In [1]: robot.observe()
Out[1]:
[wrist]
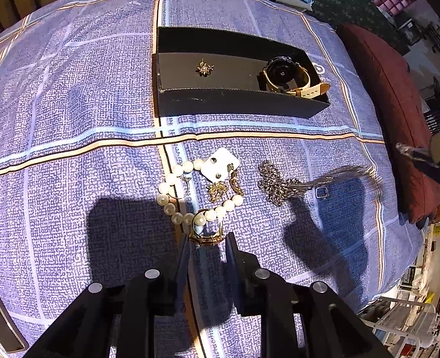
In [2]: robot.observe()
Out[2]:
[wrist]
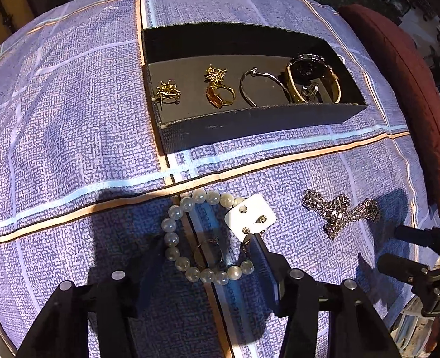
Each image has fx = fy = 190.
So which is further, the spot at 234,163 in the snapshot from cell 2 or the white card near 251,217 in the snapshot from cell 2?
the spot at 234,163 in the snapshot from cell 2
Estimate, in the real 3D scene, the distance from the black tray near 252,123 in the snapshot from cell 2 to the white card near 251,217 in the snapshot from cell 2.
0.065m
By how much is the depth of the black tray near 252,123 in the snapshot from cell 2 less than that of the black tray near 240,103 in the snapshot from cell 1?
0.053m
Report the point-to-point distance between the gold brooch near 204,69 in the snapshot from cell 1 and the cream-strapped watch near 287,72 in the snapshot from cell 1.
0.107m
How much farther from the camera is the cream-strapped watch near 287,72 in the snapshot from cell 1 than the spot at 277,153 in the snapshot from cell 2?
0.058m
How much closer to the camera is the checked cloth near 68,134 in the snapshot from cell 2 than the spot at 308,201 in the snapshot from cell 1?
0.087m
